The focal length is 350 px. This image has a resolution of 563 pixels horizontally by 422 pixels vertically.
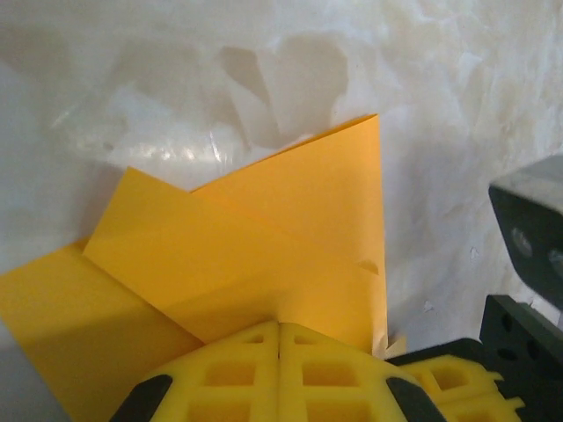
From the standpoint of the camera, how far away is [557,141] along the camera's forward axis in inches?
10.56

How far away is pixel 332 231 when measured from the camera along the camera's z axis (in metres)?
0.10

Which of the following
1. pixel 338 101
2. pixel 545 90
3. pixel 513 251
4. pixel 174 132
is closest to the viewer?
pixel 174 132

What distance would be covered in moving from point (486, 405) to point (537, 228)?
0.05 m

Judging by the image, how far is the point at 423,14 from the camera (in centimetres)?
11.1

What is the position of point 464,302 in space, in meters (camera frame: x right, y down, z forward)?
(0.111, 0.052, 0.201)

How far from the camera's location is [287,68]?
7.9 cm

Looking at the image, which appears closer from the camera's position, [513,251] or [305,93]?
[305,93]

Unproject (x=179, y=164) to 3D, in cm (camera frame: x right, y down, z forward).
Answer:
(-1.9, -1.0, 6.7)

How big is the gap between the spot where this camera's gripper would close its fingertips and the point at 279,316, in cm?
0.6

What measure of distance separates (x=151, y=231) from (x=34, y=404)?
35 millimetres

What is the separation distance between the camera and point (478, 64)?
14.6cm

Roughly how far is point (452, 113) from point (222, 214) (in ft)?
0.37

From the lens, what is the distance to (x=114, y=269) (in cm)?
6.2

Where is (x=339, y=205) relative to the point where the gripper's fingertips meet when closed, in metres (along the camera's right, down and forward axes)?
(0.018, -0.037, 0.007)

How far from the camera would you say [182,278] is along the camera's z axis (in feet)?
0.23

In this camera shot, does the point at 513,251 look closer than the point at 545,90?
Yes

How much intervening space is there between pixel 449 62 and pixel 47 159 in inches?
5.31

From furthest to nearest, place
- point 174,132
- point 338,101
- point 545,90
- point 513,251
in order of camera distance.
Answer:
point 545,90, point 513,251, point 338,101, point 174,132

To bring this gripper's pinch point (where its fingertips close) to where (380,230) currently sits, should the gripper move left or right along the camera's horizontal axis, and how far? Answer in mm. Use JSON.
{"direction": "right", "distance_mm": 35}

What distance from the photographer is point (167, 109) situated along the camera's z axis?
63 millimetres

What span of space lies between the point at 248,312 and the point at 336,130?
2.10 inches

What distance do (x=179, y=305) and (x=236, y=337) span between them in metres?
0.02

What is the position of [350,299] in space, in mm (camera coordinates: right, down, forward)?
(25, 28, 114)

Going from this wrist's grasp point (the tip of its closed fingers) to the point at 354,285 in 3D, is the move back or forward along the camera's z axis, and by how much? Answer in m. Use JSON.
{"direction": "forward", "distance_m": 0.019}

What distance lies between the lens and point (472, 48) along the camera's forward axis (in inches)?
5.47

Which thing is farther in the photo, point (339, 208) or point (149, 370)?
point (339, 208)
